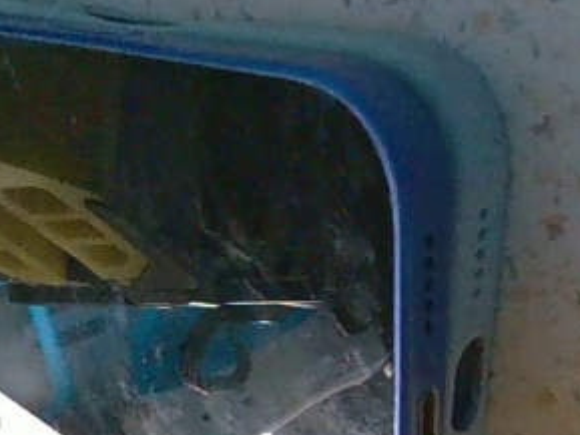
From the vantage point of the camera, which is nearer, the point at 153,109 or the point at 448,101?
the point at 448,101

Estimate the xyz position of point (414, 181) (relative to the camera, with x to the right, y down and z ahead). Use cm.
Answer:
(1.1, -0.3, 7.2)

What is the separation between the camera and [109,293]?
120 mm

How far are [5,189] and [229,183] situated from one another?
0.053m

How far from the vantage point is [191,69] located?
3.68 inches

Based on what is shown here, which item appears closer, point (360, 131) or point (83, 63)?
point (360, 131)

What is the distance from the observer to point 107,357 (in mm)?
124

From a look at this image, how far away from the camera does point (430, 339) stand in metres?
0.079

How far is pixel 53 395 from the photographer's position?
0.458 ft

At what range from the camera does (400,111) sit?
74 mm

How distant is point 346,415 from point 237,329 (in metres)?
0.020

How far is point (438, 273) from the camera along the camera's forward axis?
7.7cm

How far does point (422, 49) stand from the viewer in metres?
0.085

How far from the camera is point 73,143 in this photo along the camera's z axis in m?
0.117

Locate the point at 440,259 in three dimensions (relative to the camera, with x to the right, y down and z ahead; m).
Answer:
(0.015, 0.004, 0.077)

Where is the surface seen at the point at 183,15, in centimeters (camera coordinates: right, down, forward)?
(-1.4, -2.8, 11.3)

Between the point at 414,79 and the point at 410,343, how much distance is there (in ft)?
0.087

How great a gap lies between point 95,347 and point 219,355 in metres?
0.028

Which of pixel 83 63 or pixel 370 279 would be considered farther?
pixel 83 63

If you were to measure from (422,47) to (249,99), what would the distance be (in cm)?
2.0
